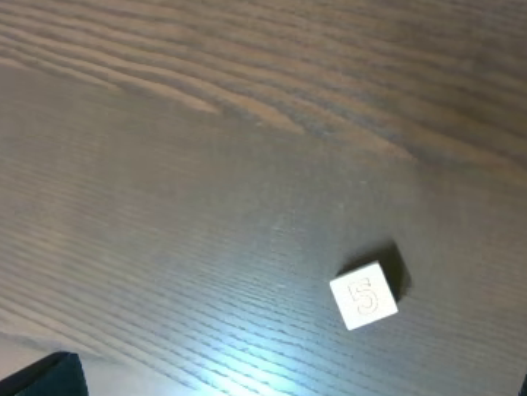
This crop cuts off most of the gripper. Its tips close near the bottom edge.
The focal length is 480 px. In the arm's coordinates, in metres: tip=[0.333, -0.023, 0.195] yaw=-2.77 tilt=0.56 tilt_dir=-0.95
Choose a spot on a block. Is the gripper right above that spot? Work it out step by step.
Block: pixel (364, 297)
Spot straight below the gripper: (343, 296)
Offset right in the image ~ 0.012 m
Offset up in the image ~ 0.001 m
Image right, in the arm's axes = (cos(yaw), sin(yaw)) = (cos(-2.77), sin(-2.77)) = (-0.932, -0.363)
Image up, in the arm's axes = (-sin(yaw), cos(yaw)) = (0.363, -0.932)
Move = offset right * image right + offset up * image up = 0.012 * (-0.932, -0.363) + 0.001 * (0.363, -0.932) = (-0.011, -0.005) m
Target = tip + move = (0.333, -0.023) + (-0.011, -0.005) = (0.322, -0.028) m
Distance to move = sqrt((-0.011)**2 + (-0.005)**2) = 0.012 m
Lined up (within 0.02 m)? 0.012 < 0.02, so yes
